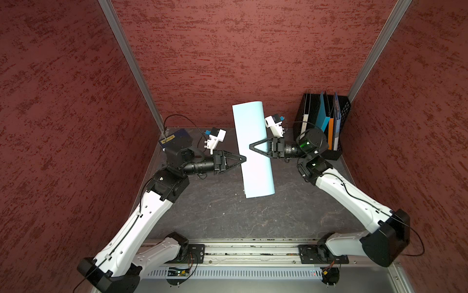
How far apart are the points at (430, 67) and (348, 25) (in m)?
0.354
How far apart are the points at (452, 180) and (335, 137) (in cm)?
44.5
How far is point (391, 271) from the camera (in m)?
0.732
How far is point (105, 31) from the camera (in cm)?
73.6
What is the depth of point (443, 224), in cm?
58.4
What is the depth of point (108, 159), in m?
0.750
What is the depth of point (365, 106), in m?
0.950
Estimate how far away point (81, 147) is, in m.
0.625
